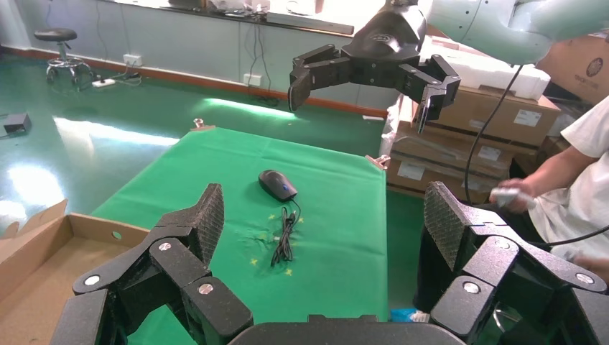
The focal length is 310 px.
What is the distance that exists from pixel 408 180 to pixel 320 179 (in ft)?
4.054

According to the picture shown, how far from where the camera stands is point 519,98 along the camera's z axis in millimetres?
1559

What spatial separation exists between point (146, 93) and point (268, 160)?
8.613 ft

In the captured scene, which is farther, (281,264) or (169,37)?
(169,37)

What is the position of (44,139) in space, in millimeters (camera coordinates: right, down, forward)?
(-1810, -259, 2150)

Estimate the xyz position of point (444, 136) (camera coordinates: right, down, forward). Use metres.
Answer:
(0.755, -0.218, 1.693)

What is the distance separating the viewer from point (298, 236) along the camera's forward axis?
0.622 meters

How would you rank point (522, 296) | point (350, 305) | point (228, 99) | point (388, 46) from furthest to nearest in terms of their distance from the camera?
point (228, 99)
point (350, 305)
point (388, 46)
point (522, 296)

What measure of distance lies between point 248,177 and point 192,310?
69.9cm

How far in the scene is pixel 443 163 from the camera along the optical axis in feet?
5.815

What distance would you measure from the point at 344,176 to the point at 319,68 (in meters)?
0.527

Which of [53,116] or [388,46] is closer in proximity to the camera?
[388,46]

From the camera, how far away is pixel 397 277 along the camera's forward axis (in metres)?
1.439

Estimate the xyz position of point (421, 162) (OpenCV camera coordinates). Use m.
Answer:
(0.668, -0.082, 1.800)

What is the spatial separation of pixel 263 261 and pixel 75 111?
2755 millimetres

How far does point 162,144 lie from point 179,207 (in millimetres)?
1731

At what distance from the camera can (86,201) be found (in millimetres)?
1664

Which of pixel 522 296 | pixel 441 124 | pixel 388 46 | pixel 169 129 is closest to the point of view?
pixel 522 296

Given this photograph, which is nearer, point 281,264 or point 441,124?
point 281,264

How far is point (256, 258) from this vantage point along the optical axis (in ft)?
1.866

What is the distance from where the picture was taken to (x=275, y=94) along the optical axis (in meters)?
3.025

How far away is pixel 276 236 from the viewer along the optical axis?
61.5cm

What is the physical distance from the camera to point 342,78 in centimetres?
32.1
